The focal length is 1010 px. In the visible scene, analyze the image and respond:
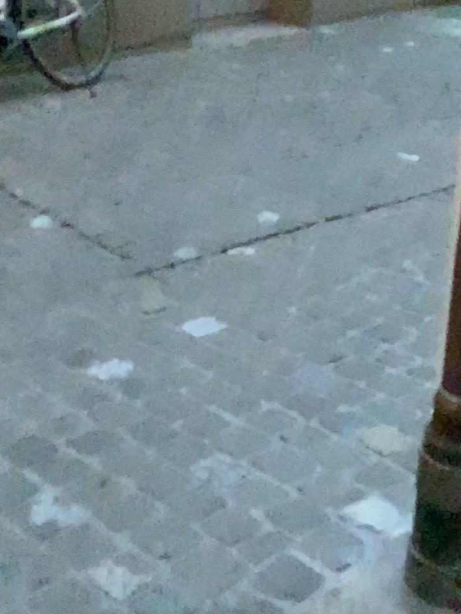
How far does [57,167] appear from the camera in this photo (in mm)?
3799

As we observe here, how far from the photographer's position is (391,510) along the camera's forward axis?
1.90m

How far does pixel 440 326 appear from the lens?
2586 mm

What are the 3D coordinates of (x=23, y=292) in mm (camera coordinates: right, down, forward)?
(-570, -40, 2819)

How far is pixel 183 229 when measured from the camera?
3.32 m

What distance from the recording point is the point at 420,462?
1.65 meters

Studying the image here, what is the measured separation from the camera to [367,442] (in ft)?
6.94

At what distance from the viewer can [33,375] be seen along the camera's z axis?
237 cm

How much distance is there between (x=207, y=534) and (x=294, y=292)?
3.84 feet

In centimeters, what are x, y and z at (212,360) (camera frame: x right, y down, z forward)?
(-4, 13, 247)

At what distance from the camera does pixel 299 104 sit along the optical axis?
193 inches

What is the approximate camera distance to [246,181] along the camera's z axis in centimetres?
382

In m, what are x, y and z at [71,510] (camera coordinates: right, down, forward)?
(-0.29, 0.37, 1.88)
